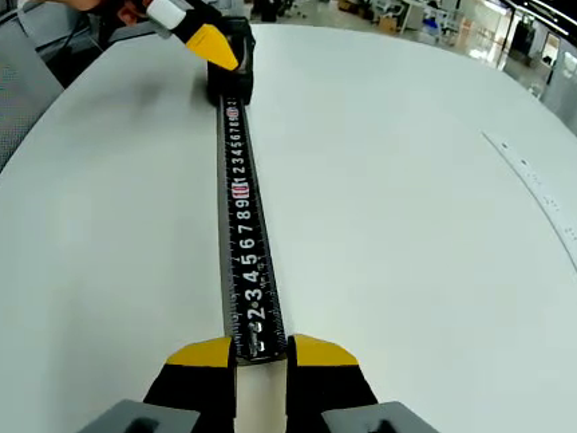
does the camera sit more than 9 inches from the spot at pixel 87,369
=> No.
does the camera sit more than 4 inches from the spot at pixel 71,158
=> Yes.
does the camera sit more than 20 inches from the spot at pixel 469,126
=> No.
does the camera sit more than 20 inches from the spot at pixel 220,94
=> No.
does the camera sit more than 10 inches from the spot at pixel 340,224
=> No.
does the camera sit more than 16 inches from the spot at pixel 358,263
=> No.
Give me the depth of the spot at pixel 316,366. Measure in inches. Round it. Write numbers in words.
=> Three inches.
